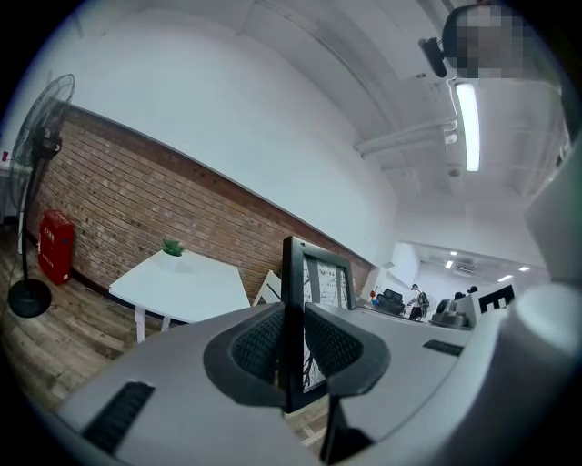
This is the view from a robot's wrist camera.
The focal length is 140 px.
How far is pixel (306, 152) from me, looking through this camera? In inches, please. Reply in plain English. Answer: From the lens, pixel (306, 152) is about 51.3 in away.
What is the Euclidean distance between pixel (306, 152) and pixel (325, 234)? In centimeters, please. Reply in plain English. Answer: Between pixel (306, 152) and pixel (325, 234), the distance is 93.6 cm.
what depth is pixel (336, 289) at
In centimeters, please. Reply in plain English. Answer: Seen from the camera, pixel (336, 289) lies at a depth of 13.4 cm.
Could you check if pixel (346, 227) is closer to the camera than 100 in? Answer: Yes.
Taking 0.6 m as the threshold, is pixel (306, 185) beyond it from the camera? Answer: Yes.
